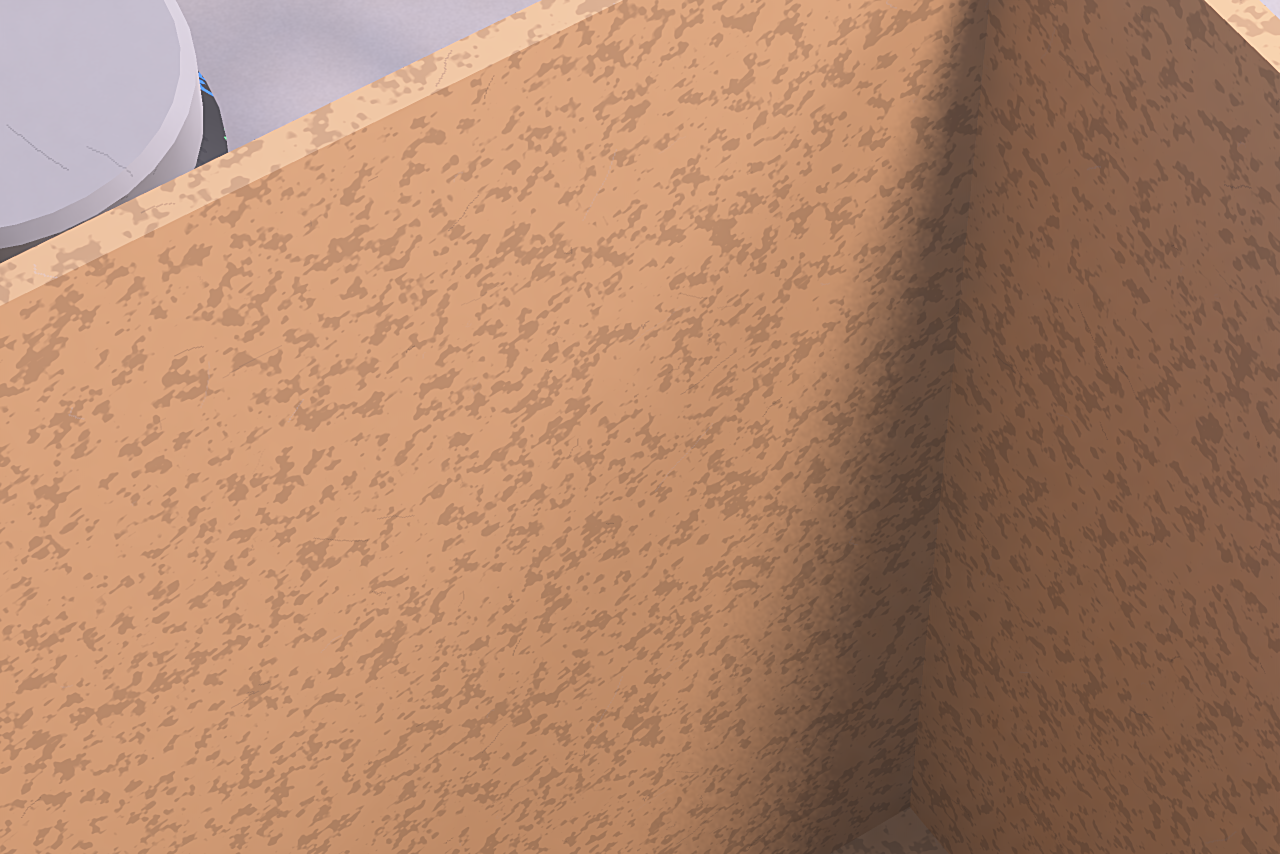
Question: The spot at (403, 544) — depth? Use mm. Answer in JSON.
Answer: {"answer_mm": 483}

Question: Say the depth of the spot at (490, 379). Use mm. Answer in JSON.
Answer: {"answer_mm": 469}

Question: How far is the spot at (473, 674) from me, looking through this camera? Use mm. Answer in JSON.
Answer: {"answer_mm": 515}

Question: How far away from the viewer does the spot at (183, 812) sit? Use mm. Answer in JSON.
Answer: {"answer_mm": 497}

Question: How far are the spot at (403, 544) and the spot at (1254, 242) from each other? Use mm. Answer in JSON.
Answer: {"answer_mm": 111}

Question: I want to know how far the spot at (842, 208) is from the camera. Use mm. Answer in JSON.
Answer: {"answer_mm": 489}

Question: Say how far the spot at (183, 812) is from the spot at (473, 674). Use mm. Answer in JSON.
Answer: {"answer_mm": 44}

Question: Tell me how far it is between the spot at (842, 208) and the spot at (490, 379). Use mm. Answer in JSON.
Answer: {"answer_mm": 52}

